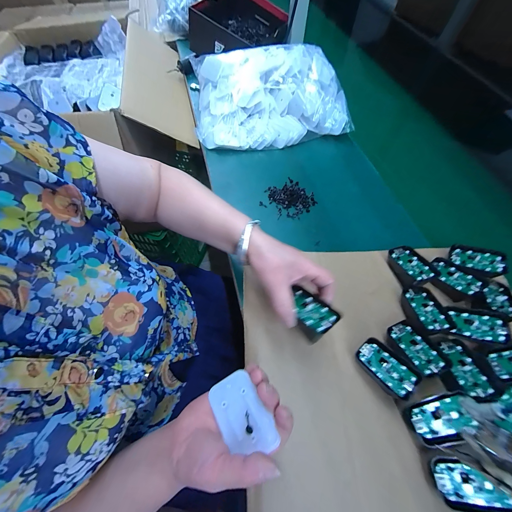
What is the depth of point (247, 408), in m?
0.21
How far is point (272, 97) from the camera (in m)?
0.49
